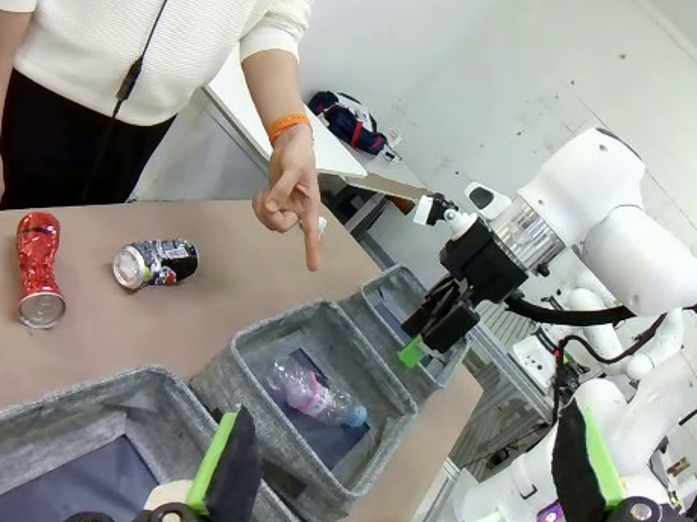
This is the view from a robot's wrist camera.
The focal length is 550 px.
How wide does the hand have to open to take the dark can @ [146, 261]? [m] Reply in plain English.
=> Approximately 0.058 meters.
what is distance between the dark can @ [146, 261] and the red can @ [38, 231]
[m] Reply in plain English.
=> Estimated: 0.143 meters.
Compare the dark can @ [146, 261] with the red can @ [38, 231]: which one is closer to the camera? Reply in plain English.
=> The red can, by the look of it.
